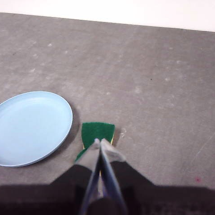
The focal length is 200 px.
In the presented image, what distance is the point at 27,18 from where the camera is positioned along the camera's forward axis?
0.85 m

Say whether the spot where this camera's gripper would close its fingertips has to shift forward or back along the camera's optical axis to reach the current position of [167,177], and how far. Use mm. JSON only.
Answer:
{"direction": "forward", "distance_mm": 225}

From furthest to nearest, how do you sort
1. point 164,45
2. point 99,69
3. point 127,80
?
point 164,45, point 99,69, point 127,80

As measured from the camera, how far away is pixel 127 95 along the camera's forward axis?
1.646ft

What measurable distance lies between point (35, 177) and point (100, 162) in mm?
305

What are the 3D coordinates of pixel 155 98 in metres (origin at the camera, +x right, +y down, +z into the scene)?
(0.116, -0.021, 0.488)

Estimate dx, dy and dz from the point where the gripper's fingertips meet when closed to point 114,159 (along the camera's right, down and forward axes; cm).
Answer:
(0.8, 0.1, -3.3)

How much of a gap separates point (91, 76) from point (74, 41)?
0.681 ft

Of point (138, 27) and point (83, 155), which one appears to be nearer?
point (83, 155)

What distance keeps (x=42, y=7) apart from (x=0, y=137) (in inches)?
24.64

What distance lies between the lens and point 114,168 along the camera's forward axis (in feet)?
0.30

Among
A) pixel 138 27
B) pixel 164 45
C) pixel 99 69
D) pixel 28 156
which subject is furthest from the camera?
pixel 138 27

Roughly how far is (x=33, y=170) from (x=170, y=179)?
251mm

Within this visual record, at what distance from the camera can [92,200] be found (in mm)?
97

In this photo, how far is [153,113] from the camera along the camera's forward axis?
18.04 inches

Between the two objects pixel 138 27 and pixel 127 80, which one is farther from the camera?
pixel 138 27

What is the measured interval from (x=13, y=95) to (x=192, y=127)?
1.460 ft

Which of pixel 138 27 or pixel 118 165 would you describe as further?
pixel 138 27

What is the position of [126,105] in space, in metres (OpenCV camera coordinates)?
(0.046, -0.004, 0.478)

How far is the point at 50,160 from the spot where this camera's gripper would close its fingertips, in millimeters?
293

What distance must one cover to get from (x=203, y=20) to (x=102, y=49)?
0.33 metres

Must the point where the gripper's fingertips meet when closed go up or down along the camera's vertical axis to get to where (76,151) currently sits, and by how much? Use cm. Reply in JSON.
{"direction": "down", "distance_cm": 6.3}

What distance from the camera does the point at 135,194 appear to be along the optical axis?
0.06m

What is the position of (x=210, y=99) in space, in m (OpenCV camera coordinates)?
(0.236, -0.018, 0.474)

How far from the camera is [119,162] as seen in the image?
0.323ft

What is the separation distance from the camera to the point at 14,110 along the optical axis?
47.7 cm

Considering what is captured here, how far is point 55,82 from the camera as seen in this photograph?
0.56m
